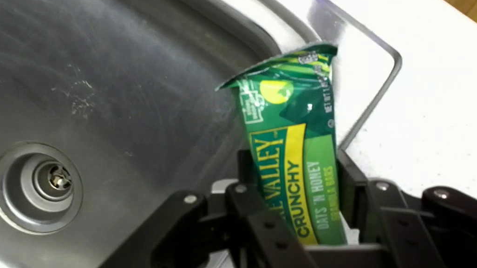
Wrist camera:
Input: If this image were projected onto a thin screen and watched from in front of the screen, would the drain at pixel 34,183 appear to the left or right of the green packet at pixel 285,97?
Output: Left
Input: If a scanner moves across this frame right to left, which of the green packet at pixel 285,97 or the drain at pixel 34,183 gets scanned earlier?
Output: The green packet
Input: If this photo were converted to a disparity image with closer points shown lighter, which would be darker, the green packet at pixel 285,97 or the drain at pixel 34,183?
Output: The drain
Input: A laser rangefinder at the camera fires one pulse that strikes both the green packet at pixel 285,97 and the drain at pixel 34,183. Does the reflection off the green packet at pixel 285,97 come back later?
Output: No
